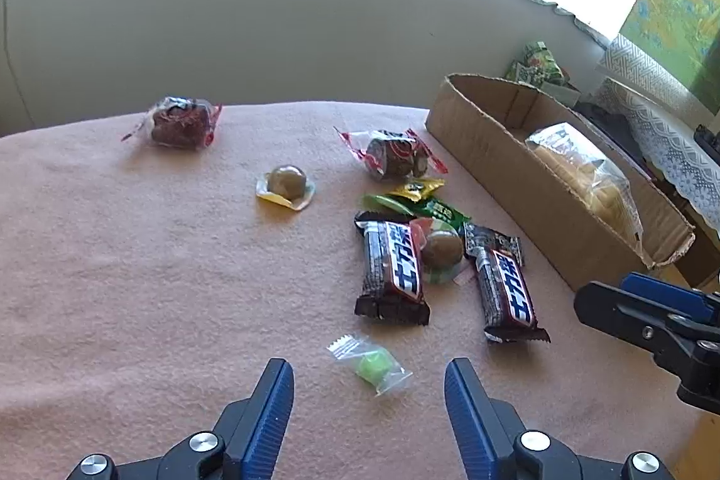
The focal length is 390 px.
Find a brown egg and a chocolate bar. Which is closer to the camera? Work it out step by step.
Brown egg: pixel (288, 180), depth: about 24.9 cm
Chocolate bar: pixel (392, 283), depth: about 20.3 cm
Compare the depths: 20.3 < 24.9
Closer to the camera: chocolate bar
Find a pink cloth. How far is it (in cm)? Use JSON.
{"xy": [78, 291], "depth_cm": 16.4}
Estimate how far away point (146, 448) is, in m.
0.13
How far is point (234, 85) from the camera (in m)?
0.65
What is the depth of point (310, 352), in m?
0.18
